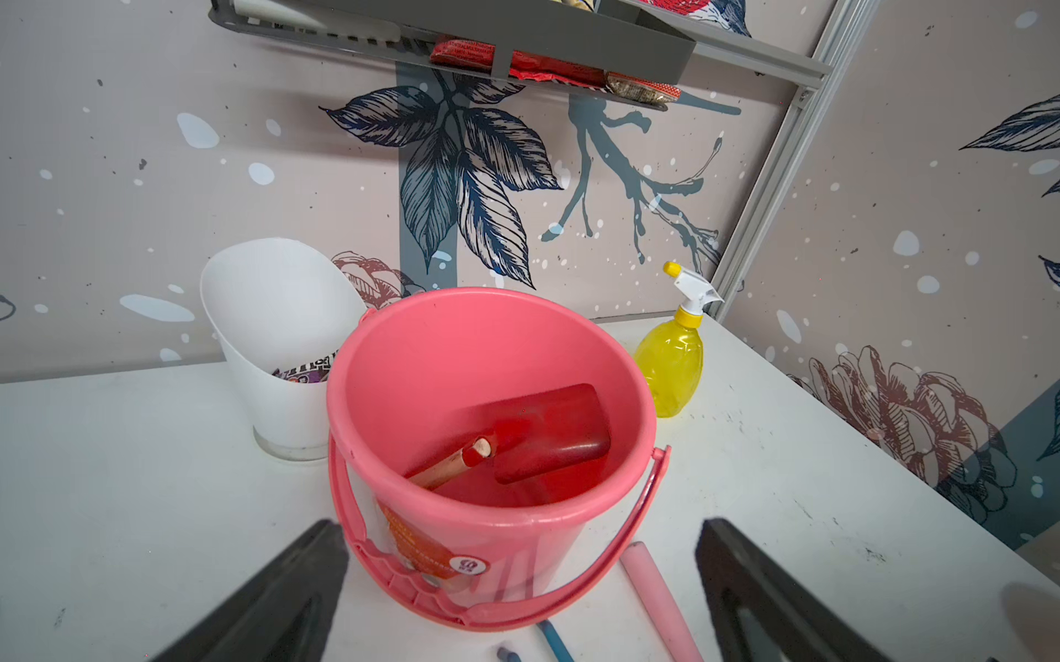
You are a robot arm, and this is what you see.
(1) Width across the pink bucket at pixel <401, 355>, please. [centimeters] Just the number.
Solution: 22.0
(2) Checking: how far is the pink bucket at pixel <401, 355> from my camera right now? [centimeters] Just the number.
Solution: 29.8
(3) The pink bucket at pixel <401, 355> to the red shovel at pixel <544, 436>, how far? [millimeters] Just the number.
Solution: 128
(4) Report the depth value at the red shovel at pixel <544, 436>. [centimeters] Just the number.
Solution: 28.6
